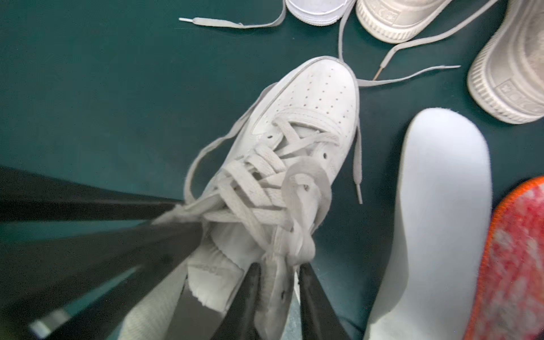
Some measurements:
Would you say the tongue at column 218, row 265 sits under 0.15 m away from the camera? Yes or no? Yes
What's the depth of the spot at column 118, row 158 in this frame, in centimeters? It's 21.3 cm away.
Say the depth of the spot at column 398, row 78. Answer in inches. 8.5 in.
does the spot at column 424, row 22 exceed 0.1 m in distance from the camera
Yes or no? Yes
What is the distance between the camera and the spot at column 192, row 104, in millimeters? 221 mm or so.
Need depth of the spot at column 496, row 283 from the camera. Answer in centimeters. It's about 16.9 cm away.
